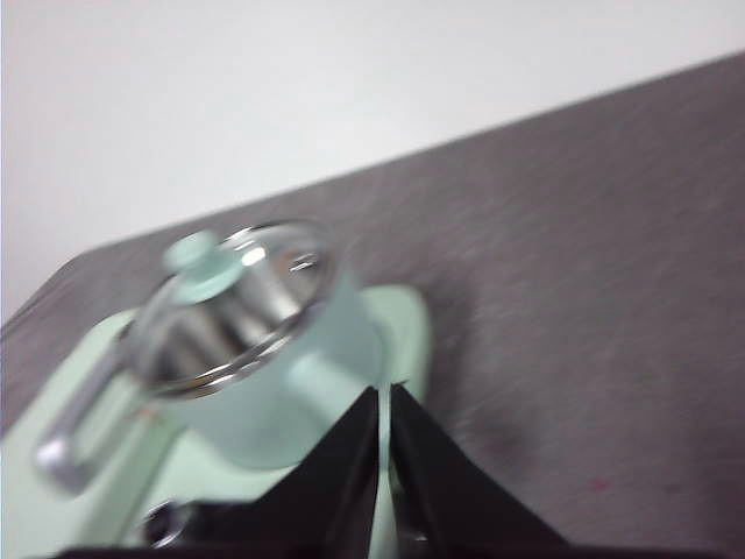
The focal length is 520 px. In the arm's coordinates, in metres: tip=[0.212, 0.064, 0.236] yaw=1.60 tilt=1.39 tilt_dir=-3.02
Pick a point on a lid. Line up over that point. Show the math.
Lid: at (241, 294)
Spot straight below the gripper: below the image
Gap right in the image ≈ -0.136 m
Gap up in the image ≈ 0.207 m
Image right, in the arm's axes = (cos(yaw), sin(yaw)) = (cos(1.60), sin(1.60)) = (-0.029, 1.000)
Image up, in the arm's axes = (-sin(yaw), cos(yaw)) = (-1.000, -0.029)
Move = gap right × image right + gap up × image up = -0.136 × (-0.029, 1.000) + 0.207 × (-1.000, -0.029) = (-0.203, -0.142) m
New position = tip + move = (0.212, 0.064) + (-0.203, -0.142) = (0.009, -0.078) m
Length of the move = √((-0.203)² + (-0.142)²) = 0.248 m
Lined up already (within 0.02 m)? 0.248 ≥ 0.02, so no
